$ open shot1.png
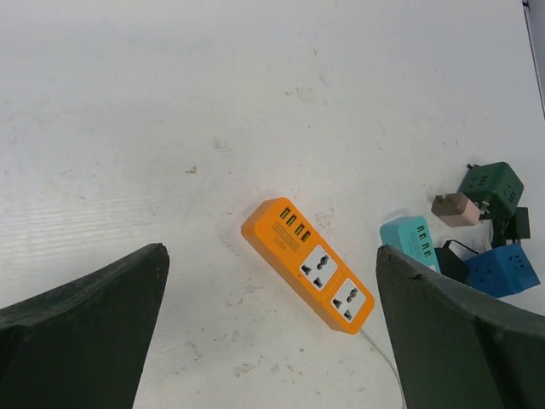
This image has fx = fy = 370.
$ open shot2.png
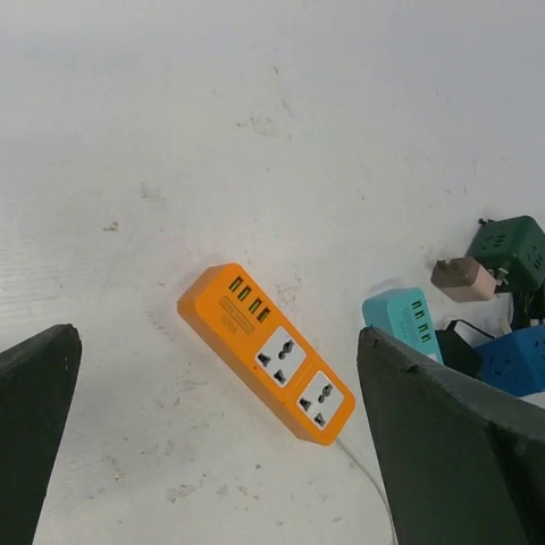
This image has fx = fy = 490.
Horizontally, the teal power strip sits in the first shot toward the right.
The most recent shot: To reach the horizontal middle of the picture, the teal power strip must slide left.
